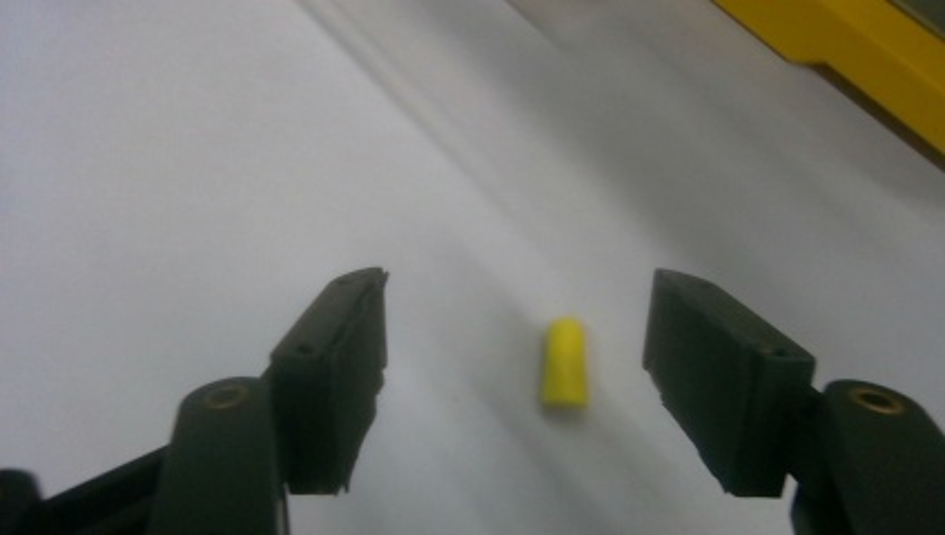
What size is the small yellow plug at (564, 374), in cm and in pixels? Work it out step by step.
Real span: about 2.7 cm
Opposite edges: (564, 317), (564, 413)
Apparent span = 413 - 317 = 96 px
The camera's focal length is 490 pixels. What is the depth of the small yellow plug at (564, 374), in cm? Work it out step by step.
Distance from the camera = focal length * real span / apparent span = 490 * 2.7 / 96 = 13.8 cm
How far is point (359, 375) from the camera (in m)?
0.079
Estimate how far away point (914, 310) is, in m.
0.148
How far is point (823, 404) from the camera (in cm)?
6.4
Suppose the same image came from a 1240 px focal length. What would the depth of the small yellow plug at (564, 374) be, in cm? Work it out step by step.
Distance from the camera = focal length * real span / apparent span = 1240 * 2.7 / 96 = 34.9 cm
